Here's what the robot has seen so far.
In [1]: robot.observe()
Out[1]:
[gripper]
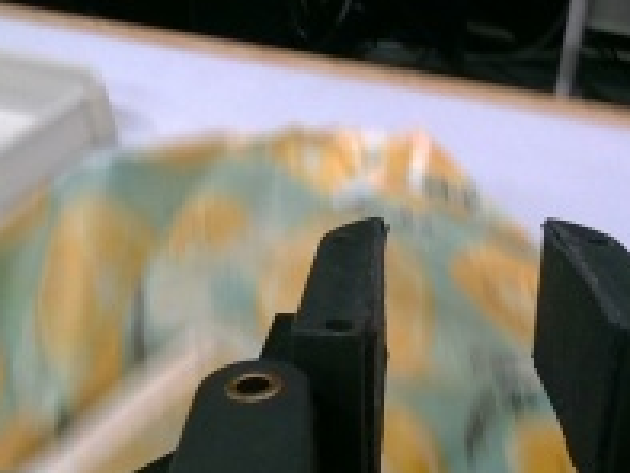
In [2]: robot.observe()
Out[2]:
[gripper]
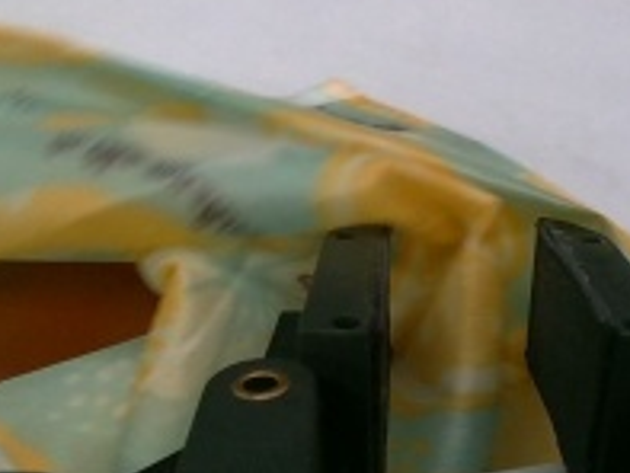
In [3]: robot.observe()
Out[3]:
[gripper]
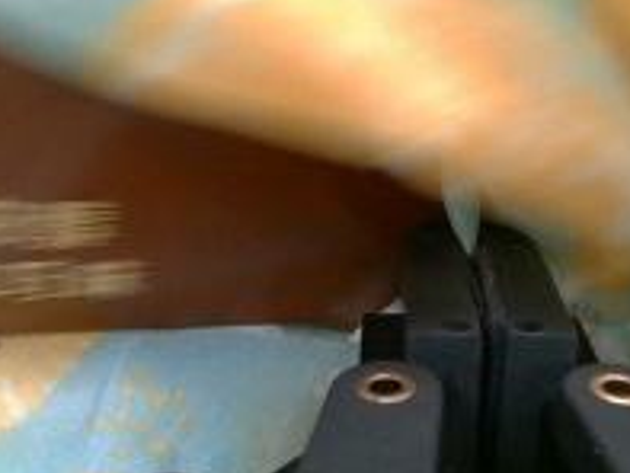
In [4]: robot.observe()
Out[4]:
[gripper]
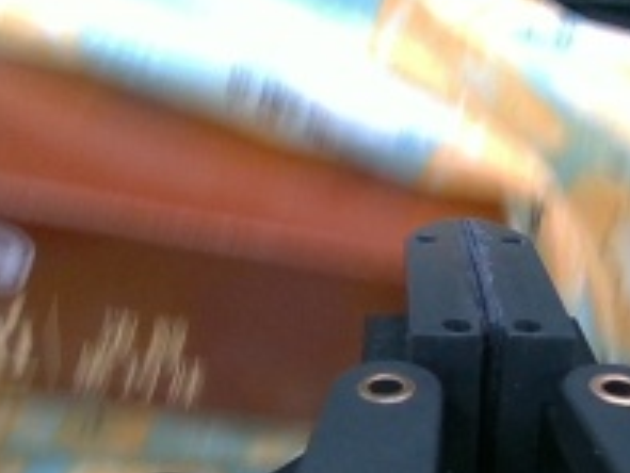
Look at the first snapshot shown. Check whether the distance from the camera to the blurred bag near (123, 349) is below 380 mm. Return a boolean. True
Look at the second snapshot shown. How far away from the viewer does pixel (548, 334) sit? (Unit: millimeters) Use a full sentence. Pixel (548, 334) lies at roughly 91 mm from the camera.
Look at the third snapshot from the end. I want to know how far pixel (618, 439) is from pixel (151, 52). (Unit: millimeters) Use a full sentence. The estimated distance from pixel (151, 52) to pixel (618, 439) is 239 mm.
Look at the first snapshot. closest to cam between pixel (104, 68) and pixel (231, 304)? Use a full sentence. Between pixel (104, 68) and pixel (231, 304), the one more in the foreground is pixel (231, 304).
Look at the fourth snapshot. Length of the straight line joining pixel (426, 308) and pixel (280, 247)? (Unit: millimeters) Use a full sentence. The straight-line distance between pixel (426, 308) and pixel (280, 247) is 43 mm.
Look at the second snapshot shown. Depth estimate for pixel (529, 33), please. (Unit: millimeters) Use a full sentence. The camera is separated from pixel (529, 33) by 267 mm.
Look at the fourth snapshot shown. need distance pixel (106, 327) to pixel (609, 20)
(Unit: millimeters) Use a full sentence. Taking depth into account, pixel (106, 327) and pixel (609, 20) are 1898 mm apart.
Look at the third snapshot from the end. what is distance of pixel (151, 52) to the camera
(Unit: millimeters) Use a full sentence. The distance between the lens and pixel (151, 52) is 273 mm.
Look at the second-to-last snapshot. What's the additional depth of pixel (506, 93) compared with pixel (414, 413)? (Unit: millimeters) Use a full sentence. The additional distance from the camera to pixel (506, 93), beyond pixel (414, 413), is 30 mm.
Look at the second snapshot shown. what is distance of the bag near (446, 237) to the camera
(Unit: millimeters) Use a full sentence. The estimated depth of the bag near (446, 237) from the camera is 113 mm.
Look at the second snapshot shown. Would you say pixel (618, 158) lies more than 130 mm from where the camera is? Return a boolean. True
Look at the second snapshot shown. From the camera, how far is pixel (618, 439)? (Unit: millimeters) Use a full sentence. The distance between the camera and pixel (618, 439) comes out to 73 mm.
